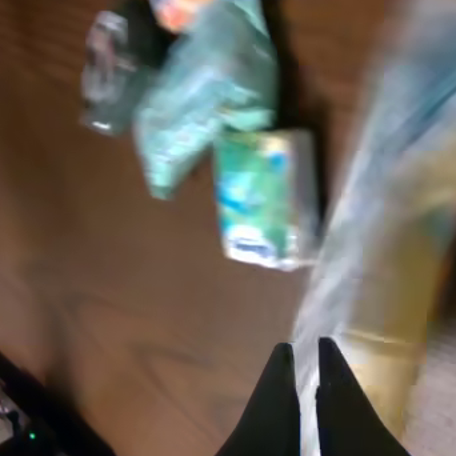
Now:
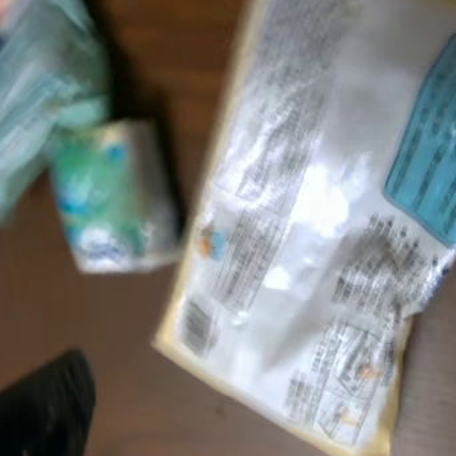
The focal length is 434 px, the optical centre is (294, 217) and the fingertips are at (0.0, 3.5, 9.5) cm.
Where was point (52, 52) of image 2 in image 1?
[232, 57]
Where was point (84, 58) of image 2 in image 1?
[259, 68]
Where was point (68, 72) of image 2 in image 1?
[243, 79]
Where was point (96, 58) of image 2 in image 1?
[270, 64]
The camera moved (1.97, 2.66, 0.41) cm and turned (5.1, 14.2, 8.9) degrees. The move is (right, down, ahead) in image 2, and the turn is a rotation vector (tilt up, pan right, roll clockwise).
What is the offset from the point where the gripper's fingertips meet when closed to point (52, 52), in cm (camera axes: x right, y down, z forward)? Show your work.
Match in image 1: (232, 57)
Lens distortion: small
Corrected for the turn = (232, 57) rotated by (-5.1, -14.2, -8.9) degrees = (97, 110)
Disparity in y = 110 − 52 = 58 px
Pixels from centre = 110 − 217 = -107 px
Depth = (focal length × move down − pixels from centre × move ahead) ÷ disparity = (434 × 2.66 − (-107) × 0.41) ÷ 58 = (1154.44 − (-43.87)) ÷ 58 = 1198.31 ÷ 58 = 20.7 cm
Right of the camera ≈ -11.7 cm
Down from the camera ≈ -8.0 cm
Offset = (right, down, depth) − fingertips = (-11.7, -8.0, 20.7) − (0.0, 3.5, 9.5) = (-11.7, -11.5, 11.2) cm
Between the fingers? no
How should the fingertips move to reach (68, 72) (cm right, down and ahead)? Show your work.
Match in image 1: (243, 79)
Lens distortion: small
Corrected for the turn = (243, 79) rotated by (-5.1, -14.2, -8.9) degrees = (112, 131)
Disparity in y = 131 − 72 = 59 px
Pixels from centre = 131 − 217 = -86 px
Depth = (focal length × move down − pixels from centre × move ahead) ÷ disparity = (434 × 2.66 − (-86) × 0.41) ÷ 59 = (1154.44 − (-35.26)) ÷ 59 = 1189.7 ÷ 59 = 20.2 cm
Right of the camera = (x − centre x) × depth ÷ focal length = (68 − 294) × 20.2 ÷ 434 = -10.5 cm
Down from the camera = (y − centre y) × depth ÷ focal length = (72 − 217) × 20.2 ÷ 434 = -6.7 cm
Offset = (right, down, depth) − fingertips = (-10.5, -6.7, 20.2) − (0.0, 3.5, 9.5) = (-10.5, -10.2, 10.7) cm
Between the fingers? no
